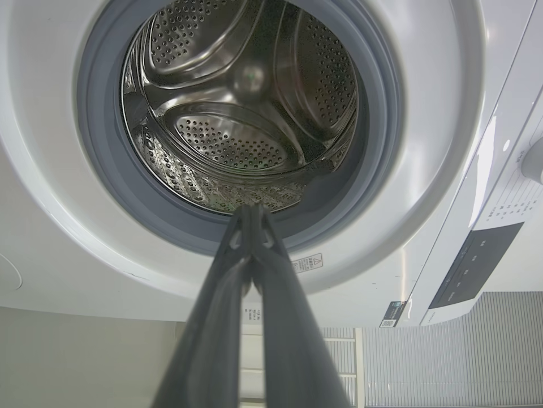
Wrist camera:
Estimate the camera's range to point (180, 124). [mm] Reply in plain English. -> Its depth is about 682 mm.
Point (76, 161) from point (454, 304), distance in mm? Reply in plain English. -> Roughly 571 mm in a straight line.
How far away does point (508, 158) sit from the point where this was shot in mm? Reply in plain English. -> Estimated at 302 mm.
Tell me: point (119, 131) or point (319, 265), which is nearer the camera? Reply in plain English. -> The closer one is point (119, 131).
Camera-to-point (405, 21) range in mm? Reply in plain English. -> Depth: 243 mm.
What's the straight distance from point (119, 131) over to point (180, 124) in mm? Reply in plain English. -> Best guess: 361 mm.
Calculate the distance from point (319, 265) to point (508, 158). [mm] Reply in plain English. -> 251 mm
